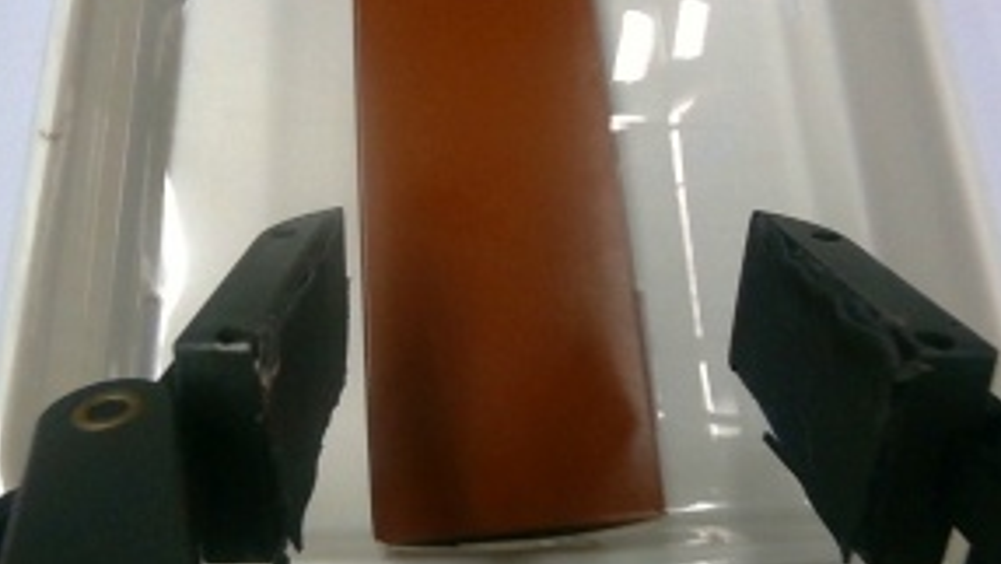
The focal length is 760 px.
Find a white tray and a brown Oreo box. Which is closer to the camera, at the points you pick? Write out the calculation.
White tray: at (785, 117), depth ≈ 21.3 cm
Brown Oreo box: at (509, 383), depth ≈ 12.9 cm
Comparison: 12.9 < 21.3
Closer to the camera: brown Oreo box
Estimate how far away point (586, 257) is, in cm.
13.7
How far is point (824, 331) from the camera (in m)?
0.079
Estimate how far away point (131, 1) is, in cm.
19.0
